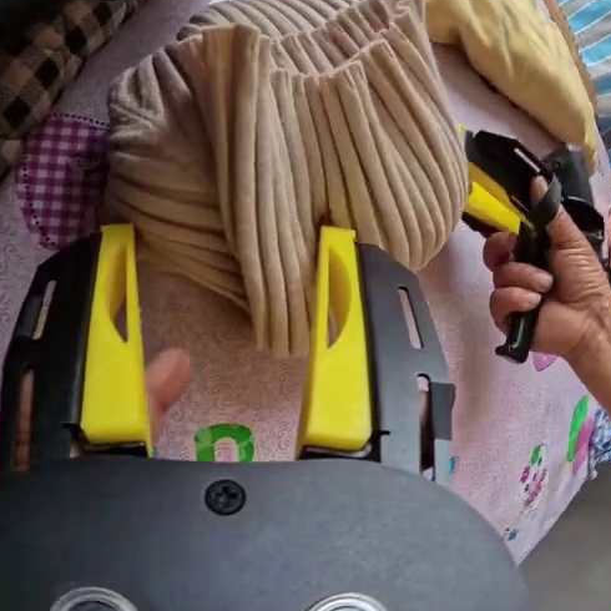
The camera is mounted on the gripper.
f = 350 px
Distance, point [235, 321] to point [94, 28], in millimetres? 225 mm.
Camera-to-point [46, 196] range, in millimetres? 180 mm.
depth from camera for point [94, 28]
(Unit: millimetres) 144 mm.
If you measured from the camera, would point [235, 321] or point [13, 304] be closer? Point [13, 304].
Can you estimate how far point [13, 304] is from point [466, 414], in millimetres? 473 mm.
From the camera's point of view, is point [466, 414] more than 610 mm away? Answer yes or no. No.
